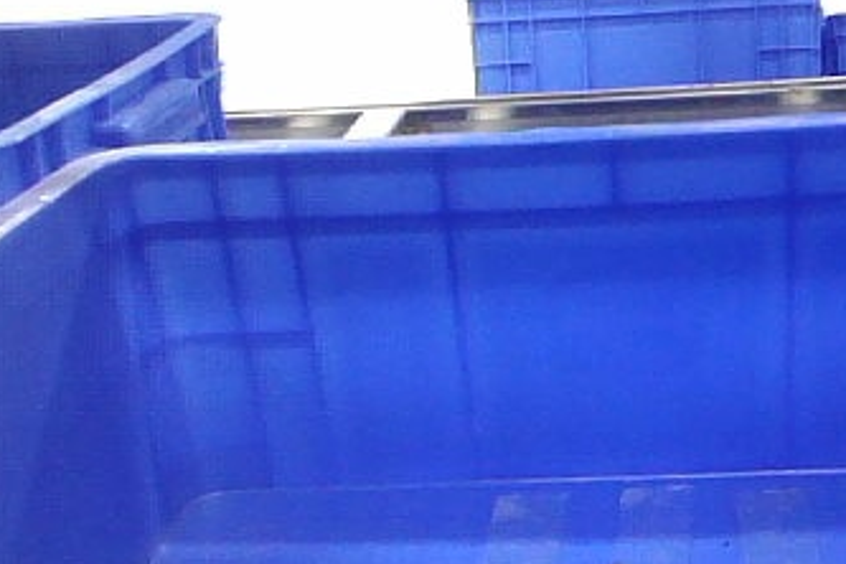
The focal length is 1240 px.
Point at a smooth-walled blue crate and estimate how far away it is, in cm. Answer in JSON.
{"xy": [725, 29], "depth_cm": 140.3}
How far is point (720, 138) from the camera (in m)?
0.48
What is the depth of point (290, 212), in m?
0.50
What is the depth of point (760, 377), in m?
0.52
